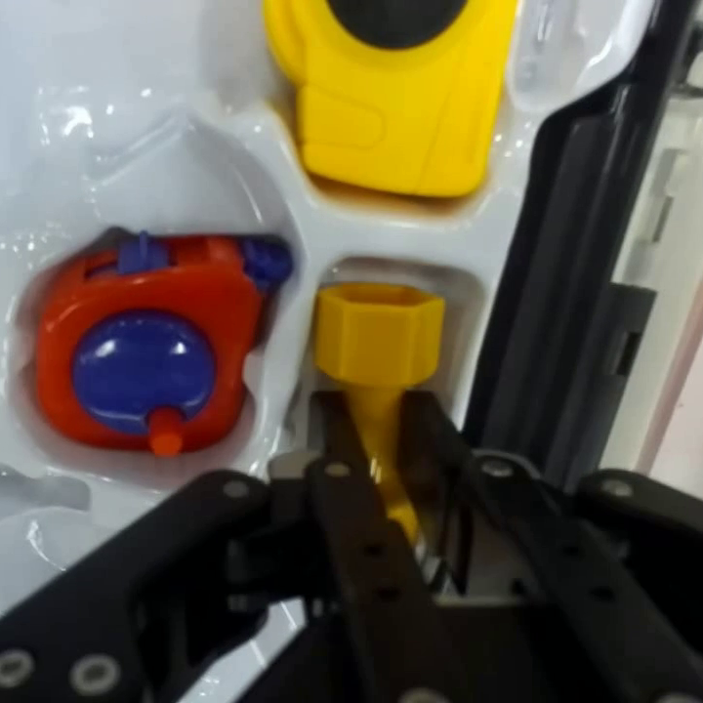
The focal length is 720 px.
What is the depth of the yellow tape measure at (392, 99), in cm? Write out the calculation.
Physical size ≈ 3.8 cm
Edge pixels: (296, 99), (499, 99)
Apparent size = 499 − 296 = 203 px
Distance = focal length × physical size / apparent size = 720 × 3.8 / 203 = 13.5 cm
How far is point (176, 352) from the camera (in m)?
0.159
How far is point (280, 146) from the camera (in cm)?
14.5
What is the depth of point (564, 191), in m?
0.151
